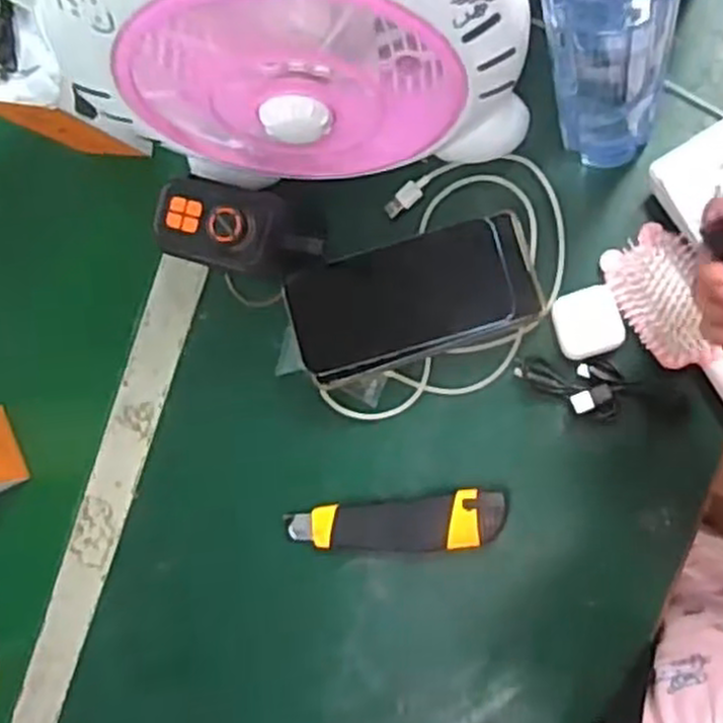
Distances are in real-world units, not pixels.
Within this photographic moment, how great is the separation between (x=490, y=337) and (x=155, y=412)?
267 mm

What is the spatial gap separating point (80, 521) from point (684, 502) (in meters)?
0.454

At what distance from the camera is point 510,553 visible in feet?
1.788

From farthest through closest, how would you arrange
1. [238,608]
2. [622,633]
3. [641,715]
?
[238,608] → [622,633] → [641,715]

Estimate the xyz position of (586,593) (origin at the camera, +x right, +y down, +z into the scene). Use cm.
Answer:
(15.7, 16.2, 52.9)

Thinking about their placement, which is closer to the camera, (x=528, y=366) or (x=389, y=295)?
(x=528, y=366)

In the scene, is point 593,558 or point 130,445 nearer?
point 593,558

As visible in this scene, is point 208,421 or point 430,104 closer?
point 430,104

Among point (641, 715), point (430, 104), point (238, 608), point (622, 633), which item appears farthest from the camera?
point (238, 608)

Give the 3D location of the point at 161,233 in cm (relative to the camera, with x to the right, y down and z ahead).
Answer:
(-12.7, -8.2, 52.7)

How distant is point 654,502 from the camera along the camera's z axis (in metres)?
0.512

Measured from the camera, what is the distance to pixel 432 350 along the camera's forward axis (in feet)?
1.767

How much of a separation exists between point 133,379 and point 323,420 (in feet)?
0.526

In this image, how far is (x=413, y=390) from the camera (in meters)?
0.560

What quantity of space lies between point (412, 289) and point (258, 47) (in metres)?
0.233

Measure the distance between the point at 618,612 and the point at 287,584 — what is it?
9.25 inches

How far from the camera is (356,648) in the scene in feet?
1.846

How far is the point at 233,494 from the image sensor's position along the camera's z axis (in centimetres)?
59.1

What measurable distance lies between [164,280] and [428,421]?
0.757 ft

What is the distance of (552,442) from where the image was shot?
532mm

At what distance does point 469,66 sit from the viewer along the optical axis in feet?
1.414

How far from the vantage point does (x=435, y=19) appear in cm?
38.7

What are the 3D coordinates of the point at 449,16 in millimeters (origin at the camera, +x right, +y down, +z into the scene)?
(44, -168, 388)
